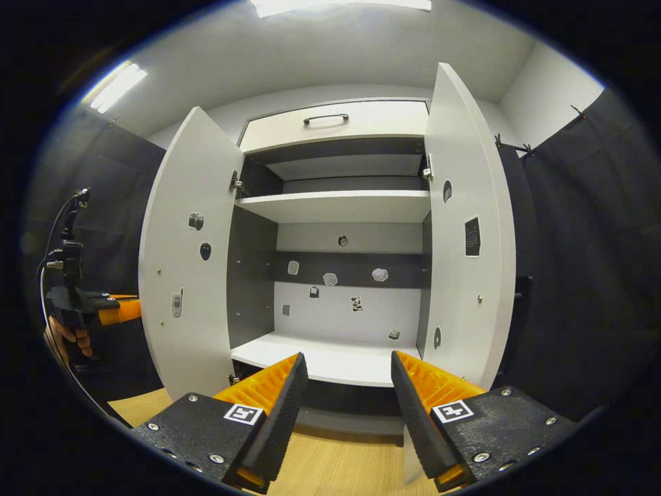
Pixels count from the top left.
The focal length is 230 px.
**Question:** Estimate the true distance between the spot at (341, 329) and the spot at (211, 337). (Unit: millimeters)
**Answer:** The real-world distance between the spot at (341, 329) and the spot at (211, 337) is approximately 381 millimeters.

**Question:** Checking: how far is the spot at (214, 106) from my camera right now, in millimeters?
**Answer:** In camera coordinates, the spot at (214, 106) has a depth of 1951 millimeters.

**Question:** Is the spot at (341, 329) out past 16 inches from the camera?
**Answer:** Yes.

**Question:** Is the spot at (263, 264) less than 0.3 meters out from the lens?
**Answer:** No.

